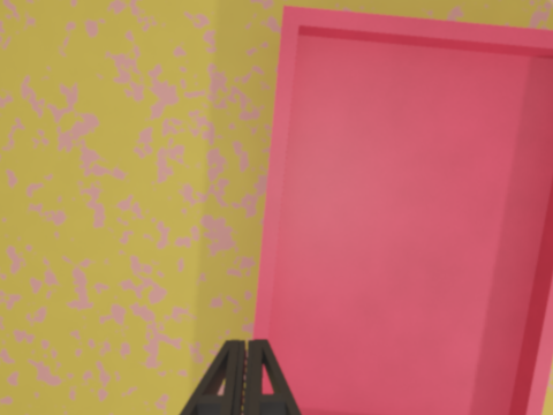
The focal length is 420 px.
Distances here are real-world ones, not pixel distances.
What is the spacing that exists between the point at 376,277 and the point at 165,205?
0.106 metres

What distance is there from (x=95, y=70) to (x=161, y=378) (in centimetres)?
15.2

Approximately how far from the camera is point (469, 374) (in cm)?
20.3

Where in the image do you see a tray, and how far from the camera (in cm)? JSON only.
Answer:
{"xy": [424, 229], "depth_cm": 19.8}

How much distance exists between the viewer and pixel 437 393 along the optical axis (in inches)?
8.06

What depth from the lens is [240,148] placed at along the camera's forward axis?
200 millimetres

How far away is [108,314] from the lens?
0.208m

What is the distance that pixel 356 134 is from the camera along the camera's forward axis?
195 millimetres

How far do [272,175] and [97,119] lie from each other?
8.8cm

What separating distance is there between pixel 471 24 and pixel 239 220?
12.9cm

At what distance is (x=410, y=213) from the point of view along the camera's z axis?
197 millimetres

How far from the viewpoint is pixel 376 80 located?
0.193 meters

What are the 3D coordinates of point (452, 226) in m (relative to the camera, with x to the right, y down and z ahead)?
(0.082, 0.009, 0.198)

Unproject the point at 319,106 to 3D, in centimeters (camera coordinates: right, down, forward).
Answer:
(1.9, -4.5, 19.4)

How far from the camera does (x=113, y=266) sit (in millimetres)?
206
